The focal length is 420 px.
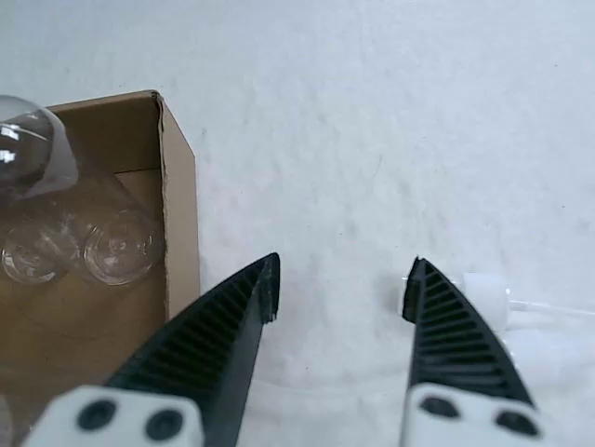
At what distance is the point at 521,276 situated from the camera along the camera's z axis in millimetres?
192

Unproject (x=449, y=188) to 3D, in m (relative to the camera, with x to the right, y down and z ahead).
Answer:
(0.071, -0.018, 0.213)

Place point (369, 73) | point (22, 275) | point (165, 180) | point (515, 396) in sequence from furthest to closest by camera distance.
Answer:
point (369, 73), point (22, 275), point (165, 180), point (515, 396)

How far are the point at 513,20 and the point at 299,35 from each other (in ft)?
0.434

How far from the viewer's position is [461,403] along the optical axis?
3.00 inches

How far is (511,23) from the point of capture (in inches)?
10.14

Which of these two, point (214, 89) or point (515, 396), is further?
point (214, 89)

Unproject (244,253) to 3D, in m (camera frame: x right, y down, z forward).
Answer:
(-0.032, 0.015, 0.205)

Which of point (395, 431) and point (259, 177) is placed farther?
point (259, 177)

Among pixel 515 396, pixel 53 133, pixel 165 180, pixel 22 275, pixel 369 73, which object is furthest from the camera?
pixel 369 73

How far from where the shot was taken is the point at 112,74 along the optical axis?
261mm

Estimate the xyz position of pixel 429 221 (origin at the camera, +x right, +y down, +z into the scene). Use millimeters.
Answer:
(60, -1, 206)

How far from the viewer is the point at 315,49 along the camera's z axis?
25.8 cm

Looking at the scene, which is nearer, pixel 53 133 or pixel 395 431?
pixel 53 133

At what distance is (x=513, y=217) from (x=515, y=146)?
42 mm

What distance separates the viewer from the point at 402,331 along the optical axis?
7.31 inches

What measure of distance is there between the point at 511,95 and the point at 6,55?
31.8 cm

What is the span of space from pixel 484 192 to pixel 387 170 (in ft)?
0.162

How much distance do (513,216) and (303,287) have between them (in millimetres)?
107

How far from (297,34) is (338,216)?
0.129 metres

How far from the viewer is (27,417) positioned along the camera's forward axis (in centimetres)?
18.3

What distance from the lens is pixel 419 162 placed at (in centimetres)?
22.0

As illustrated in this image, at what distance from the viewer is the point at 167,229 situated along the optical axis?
0.525ft
